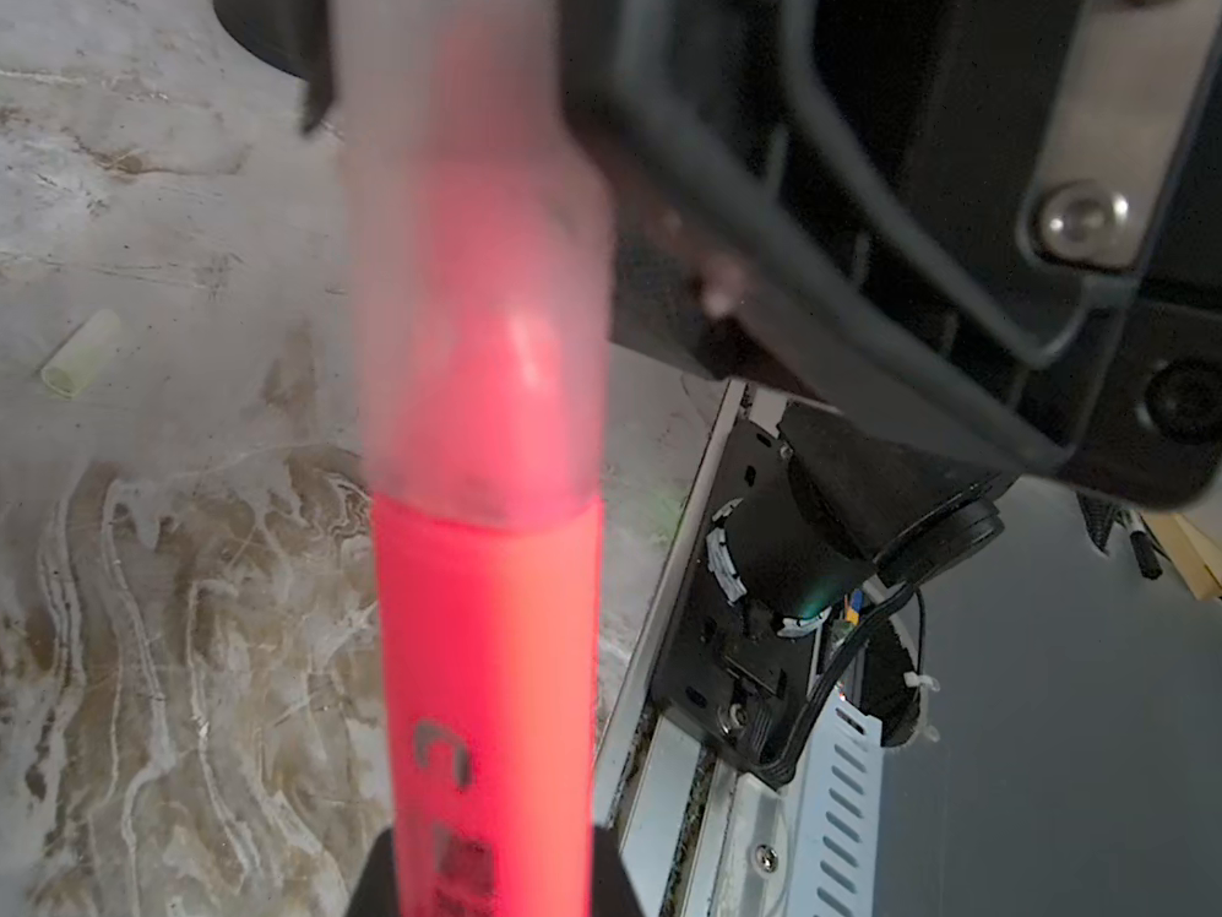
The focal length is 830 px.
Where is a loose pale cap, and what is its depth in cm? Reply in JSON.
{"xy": [80, 354], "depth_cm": 33.7}
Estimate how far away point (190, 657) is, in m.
0.286
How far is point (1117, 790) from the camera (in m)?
0.461
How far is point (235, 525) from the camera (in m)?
0.323
